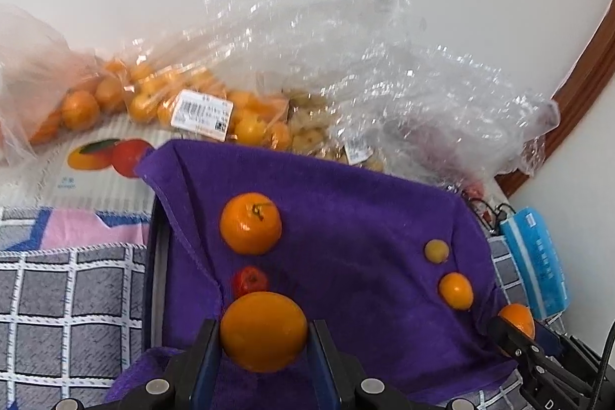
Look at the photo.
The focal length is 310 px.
direction to move the smooth round orange at (x=250, y=226) to reach the purple towel at (x=347, y=256), left or right: right
In this photo, the way the small red fruit at (x=250, y=278) must go, left or right, to reach the purple towel at (x=347, y=256) is right.
